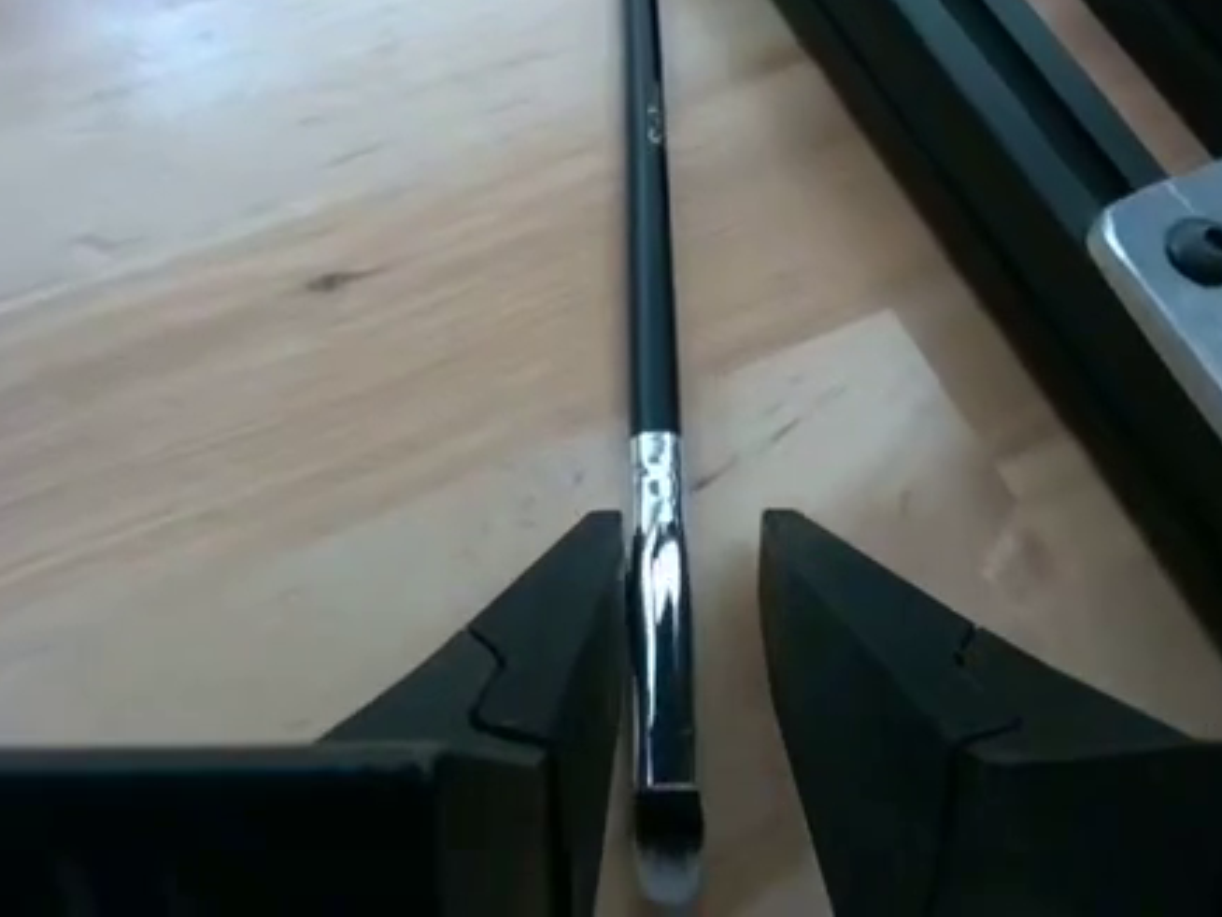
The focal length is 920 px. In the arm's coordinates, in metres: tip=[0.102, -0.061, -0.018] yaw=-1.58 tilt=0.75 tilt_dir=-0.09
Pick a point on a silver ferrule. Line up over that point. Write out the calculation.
Silver ferrule: pixel (665, 766)
Spot straight below the gripper: (704, 569)
Offset right in the picture ≈ -0.005 m
Offset up in the picture ≈ -0.023 m
Picture right, in the arm's axes = (cos(yaw), sin(yaw)) = (cos(-1.58), sin(-1.58)) = (-0.009, -1.000)
Picture up, in the arm's axes = (-sin(yaw), cos(yaw)) = (1.000, -0.009)
Move = offset right * picture right + offset up * picture up = -0.005 * (-0.009, -1.000) + (-0.023) * (1.000, -0.009) = (-0.023, 0.005) m
Goal = tip + move = (0.102, -0.061) + (-0.023, 0.005) = (0.079, -0.056) m
Distance to move = sqrt((-0.023)^2 + 0.005^2) = 0.024 m
Already lined up (within 0.02 m)? 0.024 >= 0.02, so no
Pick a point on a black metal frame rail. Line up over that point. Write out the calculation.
Black metal frame rail: pixel (1013, 155)
Spot straight below the gripper: (704, 569)
Offset right in the picture ≈ 0.042 m
Offset up in the picture ≈ 0.053 m
Picture right, in the arm's axes = (cos(yaw), sin(yaw)) = (cos(-1.58), sin(-1.58)) = (-0.009, -1.000)
Picture up, in the arm's axes = (-sin(yaw), cos(yaw)) = (1.000, -0.009)
Move = offset right * picture right + offset up * picture up = 0.042 * (-0.009, -1.000) + 0.053 * (1.000, -0.009) = (0.053, -0.042) m
Goal = tip + move = (0.102, -0.061) + (0.053, -0.042) = (0.155, -0.103) m
Distance to move = sqrt(0.053^2 + (-0.042)^2) = 0.068 m
Already lined up (within 0.02 m)? 0.068 >= 0.02, so no
